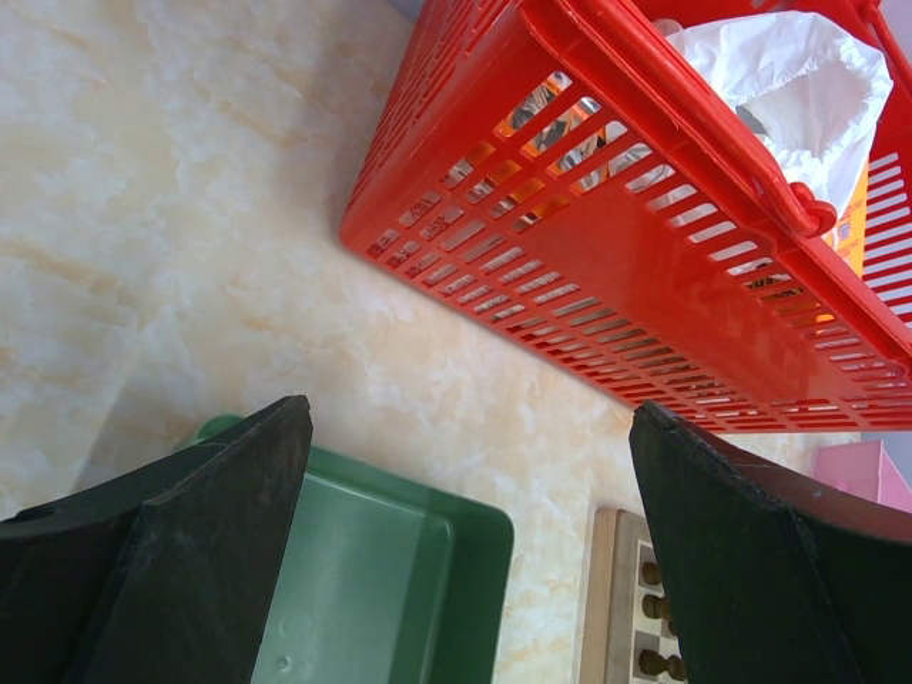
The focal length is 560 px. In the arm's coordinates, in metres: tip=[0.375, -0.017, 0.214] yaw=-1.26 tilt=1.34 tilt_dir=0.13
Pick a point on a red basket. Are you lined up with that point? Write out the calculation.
Red basket: pixel (609, 284)
Where the gripper would land if it went straight down: (246, 494)
Offset right in the image ≈ 0.146 m
Offset up in the image ≈ 0.115 m
Image right, in the arm's axes = (cos(yaw), sin(yaw)) = (cos(-1.26), sin(-1.26)) = (0.306, -0.952)
Image up, in the arm's axes = (-sin(yaw), cos(yaw)) = (0.952, 0.306)
Move = offset right · image right + offset up · image up = 0.146 · (0.306, -0.952) + 0.115 · (0.952, 0.306) = (0.154, -0.104) m
Goal = tip + move = (0.375, -0.017) + (0.154, -0.104) = (0.529, -0.121) m
Distance to move = √(0.154² + (-0.104)²) = 0.186 m
Lined up (within 0.02 m)? 0.186 ≥ 0.02, so no
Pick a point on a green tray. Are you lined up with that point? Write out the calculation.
Green tray: pixel (391, 587)
Where the gripper would land if it went straight down: (246, 494)
Offset right in the image ≈ 0.091 m
Offset up in the image ≈ -0.046 m
Image right, in the arm's axes = (cos(yaw), sin(yaw)) = (cos(-1.26), sin(-1.26)) = (0.306, -0.952)
Image up, in the arm's axes = (-sin(yaw), cos(yaw)) = (0.952, 0.306)
Move = offset right · image right + offset up · image up = 0.091 · (0.306, -0.952) + (-0.046) · (0.952, 0.306) = (-0.016, -0.101) m
Goal = tip + move = (0.375, -0.017) + (-0.016, -0.101) = (0.359, -0.118) m
Distance to move = √((-0.016)² + (-0.101)²) = 0.102 m
Lined up (within 0.02 m)? 0.102 ≥ 0.02, so no
